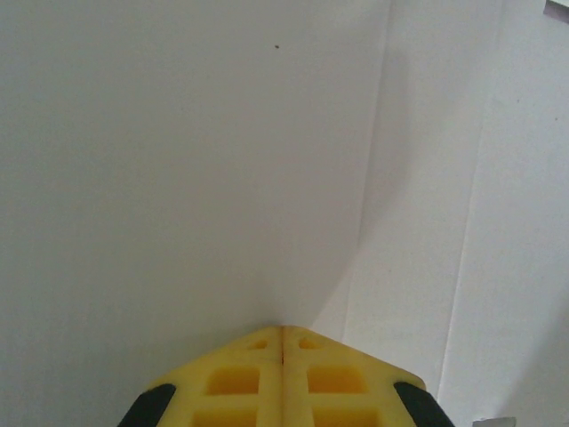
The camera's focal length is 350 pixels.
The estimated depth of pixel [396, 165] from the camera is 10.2 centimetres.
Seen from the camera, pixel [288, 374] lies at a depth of 6.6 centimetres.
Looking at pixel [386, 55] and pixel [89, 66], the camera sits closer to pixel [89, 66].
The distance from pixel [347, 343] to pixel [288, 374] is 4.2 centimetres.
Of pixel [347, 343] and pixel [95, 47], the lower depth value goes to pixel [95, 47].
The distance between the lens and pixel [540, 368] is 13.8 centimetres.
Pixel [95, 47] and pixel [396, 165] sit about 8.1 centimetres from each other.
